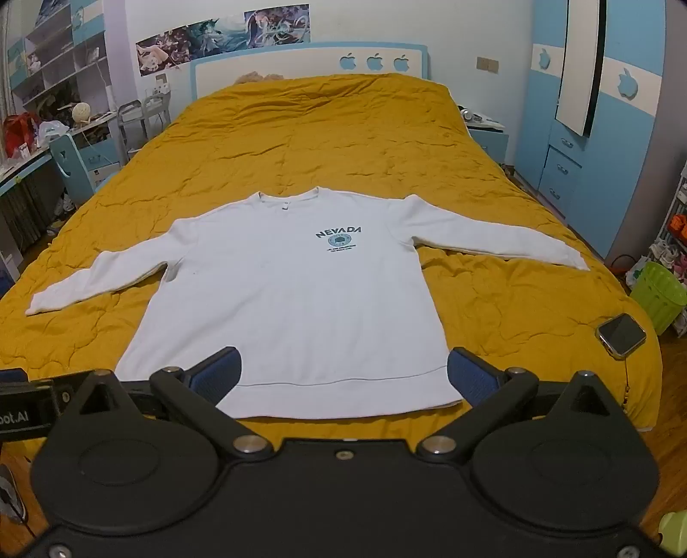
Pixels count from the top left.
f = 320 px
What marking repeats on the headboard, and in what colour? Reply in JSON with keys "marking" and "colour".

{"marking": "apple shape", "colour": "blue"}

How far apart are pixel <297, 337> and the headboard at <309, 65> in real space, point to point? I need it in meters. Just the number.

1.8

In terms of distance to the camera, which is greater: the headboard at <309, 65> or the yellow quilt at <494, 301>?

headboard

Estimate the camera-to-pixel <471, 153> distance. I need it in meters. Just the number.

1.1

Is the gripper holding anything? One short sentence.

No, there is nothing between the gripper's open fingers that it is gripping.

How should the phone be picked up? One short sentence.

Grip it gently by its side edges, without pressing on the screen or snagging the strap.

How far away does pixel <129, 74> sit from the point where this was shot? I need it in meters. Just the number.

1.4

